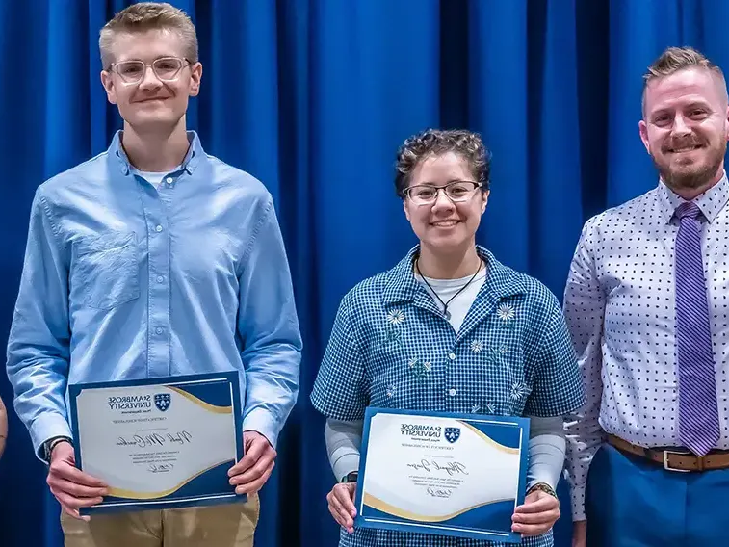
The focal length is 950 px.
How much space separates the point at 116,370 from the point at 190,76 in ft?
2.25

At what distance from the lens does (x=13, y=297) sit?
2.62 meters

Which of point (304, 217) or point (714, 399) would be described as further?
point (304, 217)

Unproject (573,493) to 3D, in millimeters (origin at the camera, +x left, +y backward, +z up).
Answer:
(-487, -2262, -515)

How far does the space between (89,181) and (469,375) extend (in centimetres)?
97

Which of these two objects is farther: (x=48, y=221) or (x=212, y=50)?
(x=212, y=50)

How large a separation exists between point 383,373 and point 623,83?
1161 millimetres

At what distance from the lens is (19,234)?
8.62 feet

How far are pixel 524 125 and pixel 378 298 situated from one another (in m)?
0.81

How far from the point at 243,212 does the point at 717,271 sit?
108cm

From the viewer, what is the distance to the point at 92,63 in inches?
103

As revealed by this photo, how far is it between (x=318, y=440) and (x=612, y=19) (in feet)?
4.70

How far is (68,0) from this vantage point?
2571 mm

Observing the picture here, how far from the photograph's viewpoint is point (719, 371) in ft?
7.02

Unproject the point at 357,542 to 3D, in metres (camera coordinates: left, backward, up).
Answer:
(0.02, -2.08, -0.59)

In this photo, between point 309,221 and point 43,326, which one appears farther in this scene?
point 309,221

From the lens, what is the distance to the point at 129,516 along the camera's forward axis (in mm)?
2101

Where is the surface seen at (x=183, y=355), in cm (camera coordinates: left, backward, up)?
(40, -210, -18)

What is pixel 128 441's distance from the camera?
6.18 ft

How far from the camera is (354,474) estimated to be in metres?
2.04

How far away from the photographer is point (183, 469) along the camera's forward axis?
1.90m
